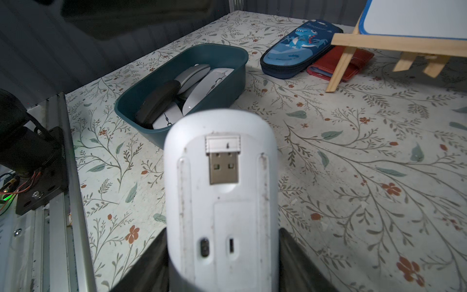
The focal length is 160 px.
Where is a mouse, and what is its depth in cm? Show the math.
Location: (222, 215)
Edges: (165, 202), (277, 199)
Size in pixels = sqrt((277 - 165)^2 + (202 - 199)^2) = 112 px
Real size ≈ 4.7 cm
Distance from the camera = focal length * real size / size in pixels = 160 * 4.7 / 112 = 6.7 cm
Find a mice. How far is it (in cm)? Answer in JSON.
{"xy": [205, 87], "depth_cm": 29.7}
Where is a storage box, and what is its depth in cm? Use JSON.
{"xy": [222, 54], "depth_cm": 35.0}
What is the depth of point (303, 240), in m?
0.175
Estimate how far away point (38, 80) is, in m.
0.465
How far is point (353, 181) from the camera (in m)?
0.202
